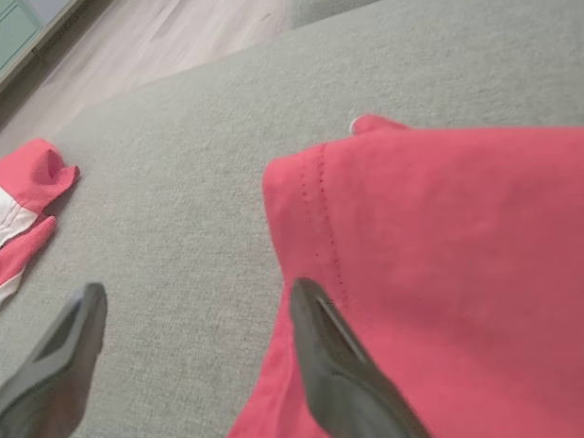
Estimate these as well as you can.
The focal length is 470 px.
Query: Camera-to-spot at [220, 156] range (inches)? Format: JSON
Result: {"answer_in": 10.4}
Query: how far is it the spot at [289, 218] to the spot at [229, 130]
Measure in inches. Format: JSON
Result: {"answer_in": 6.4}
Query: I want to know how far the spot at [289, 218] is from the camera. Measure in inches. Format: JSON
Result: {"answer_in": 5.2}
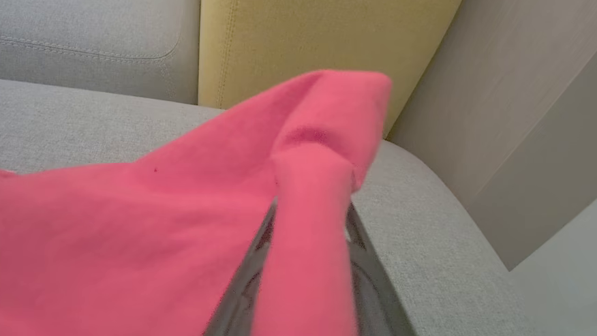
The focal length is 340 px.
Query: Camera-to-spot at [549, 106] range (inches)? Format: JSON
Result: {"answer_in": 13.5}
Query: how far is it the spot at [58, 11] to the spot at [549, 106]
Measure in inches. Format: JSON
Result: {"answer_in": 23.8}
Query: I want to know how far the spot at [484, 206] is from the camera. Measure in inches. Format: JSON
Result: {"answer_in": 17.3}
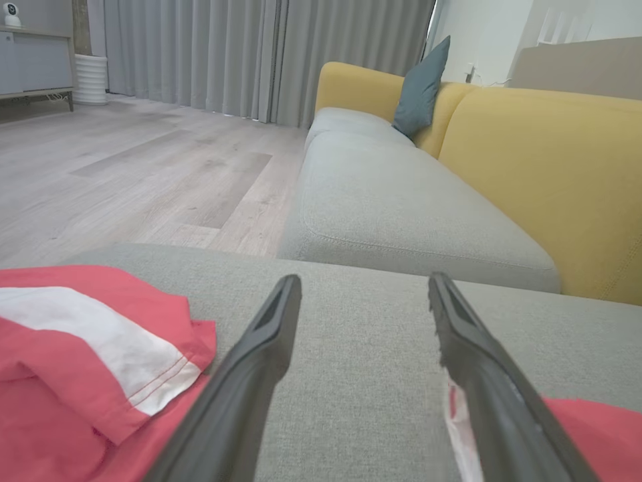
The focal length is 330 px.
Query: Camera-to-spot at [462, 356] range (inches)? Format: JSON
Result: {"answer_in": 2.9}
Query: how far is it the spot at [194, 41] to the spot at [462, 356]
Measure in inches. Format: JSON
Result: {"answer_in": 154.5}
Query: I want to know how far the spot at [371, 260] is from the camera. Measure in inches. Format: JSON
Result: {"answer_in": 22.1}
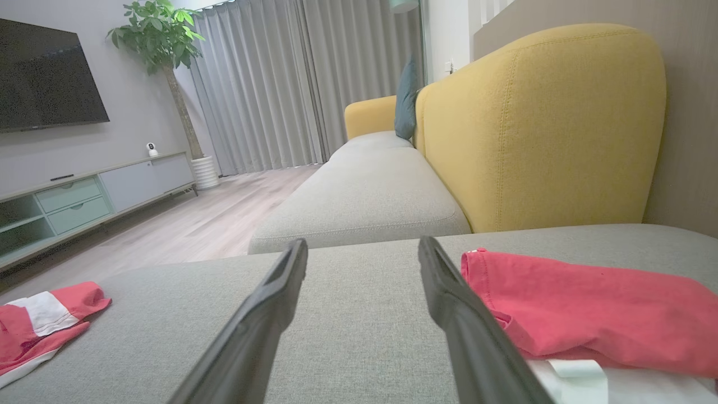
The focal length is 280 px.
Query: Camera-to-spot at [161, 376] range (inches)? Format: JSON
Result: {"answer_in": 10.3}
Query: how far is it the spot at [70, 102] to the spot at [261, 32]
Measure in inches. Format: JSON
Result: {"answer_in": 85.5}
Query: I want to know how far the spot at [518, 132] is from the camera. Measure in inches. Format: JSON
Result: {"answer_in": 19.2}
